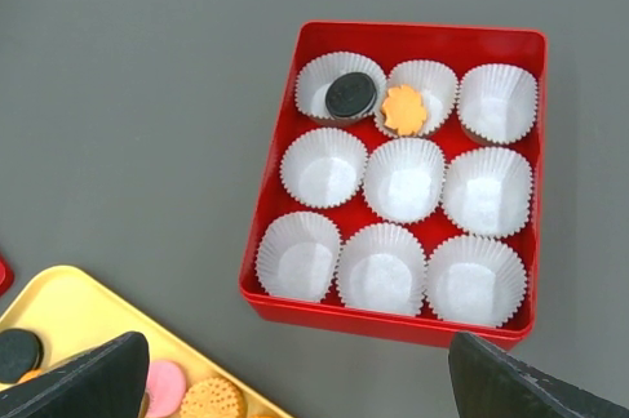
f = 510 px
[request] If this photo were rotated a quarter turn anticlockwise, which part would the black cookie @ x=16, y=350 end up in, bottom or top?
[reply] Bottom.
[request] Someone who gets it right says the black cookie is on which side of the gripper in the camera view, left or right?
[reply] Left.
